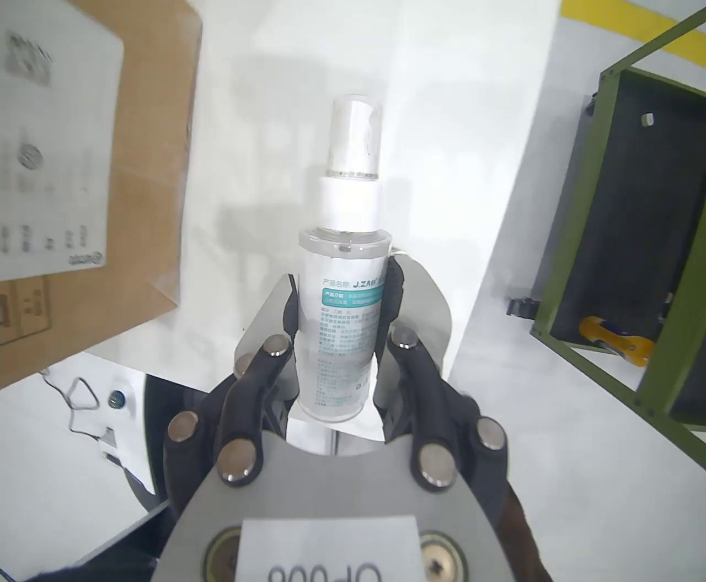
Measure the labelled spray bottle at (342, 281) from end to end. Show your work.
Real span: about 13.3 cm
Edges: (336, 421), (351, 95)
Span in the image = sqrt((351 - 336)^2 + (421 - 95)^2) = 326 px
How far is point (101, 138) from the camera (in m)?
0.141
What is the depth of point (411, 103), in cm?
17.7
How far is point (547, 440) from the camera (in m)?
0.869
